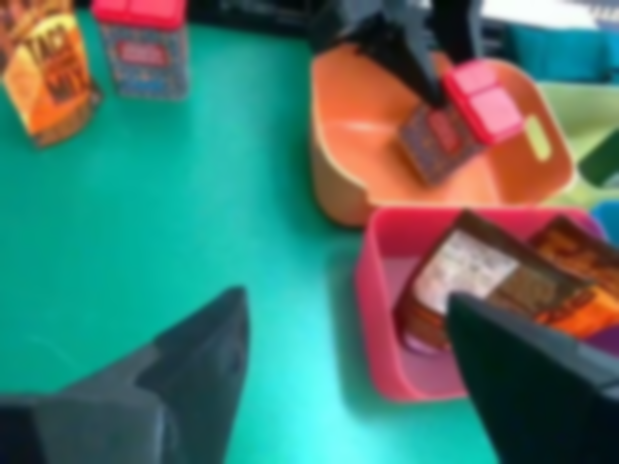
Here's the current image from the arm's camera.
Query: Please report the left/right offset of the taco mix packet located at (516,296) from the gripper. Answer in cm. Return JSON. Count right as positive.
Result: {"right_cm": 10.7}
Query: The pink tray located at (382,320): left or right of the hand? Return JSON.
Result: {"value": "right"}
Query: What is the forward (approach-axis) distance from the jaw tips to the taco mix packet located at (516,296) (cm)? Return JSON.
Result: {"value_cm": 12.0}
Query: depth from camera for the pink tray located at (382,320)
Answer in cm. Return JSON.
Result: {"value_cm": 25.7}
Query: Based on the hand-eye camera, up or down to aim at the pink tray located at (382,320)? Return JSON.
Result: {"value": "down"}
